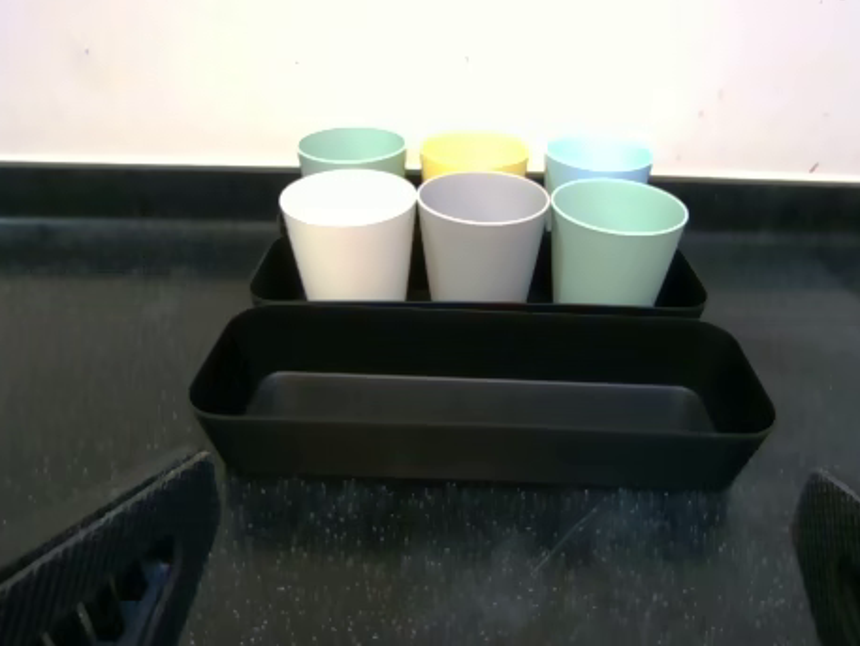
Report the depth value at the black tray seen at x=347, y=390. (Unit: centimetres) 33.8
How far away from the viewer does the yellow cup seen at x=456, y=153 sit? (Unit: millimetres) 431
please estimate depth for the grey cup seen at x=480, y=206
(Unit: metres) 0.376
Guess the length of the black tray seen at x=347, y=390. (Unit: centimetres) 27.1
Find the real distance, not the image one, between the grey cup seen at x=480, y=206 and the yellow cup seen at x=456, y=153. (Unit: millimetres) 74
